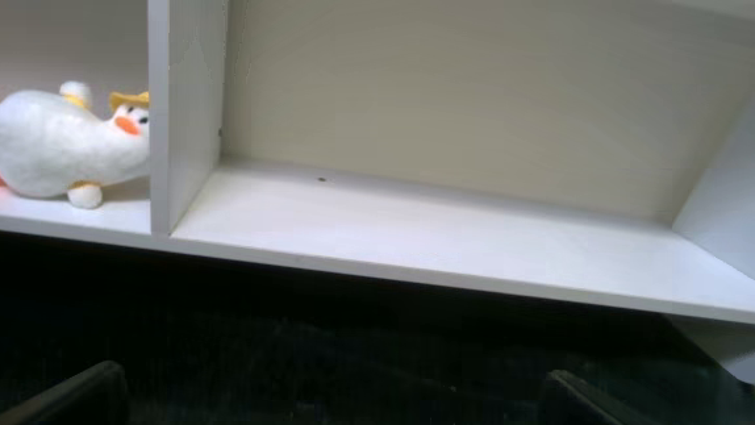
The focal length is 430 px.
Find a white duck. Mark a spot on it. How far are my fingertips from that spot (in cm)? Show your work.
Where the fingertips would meet: at (334, 373), depth ≈ 9.9 cm
White duck: at (59, 142), depth ≈ 29.0 cm
Ahead = object depth − fingertip depth = 29.0 − 9.9 = 19.1 cm
Right of the fingertips ≈ -18.6 cm
Down from the fingertips ≈ -9.7 cm
Total distance = √(ahead² + right² + down²) = √(19.1² + (-18.6)² + (-9.7)²) = 28.4 cm
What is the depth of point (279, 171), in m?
0.450
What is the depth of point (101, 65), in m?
0.401
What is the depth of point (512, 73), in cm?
44.0
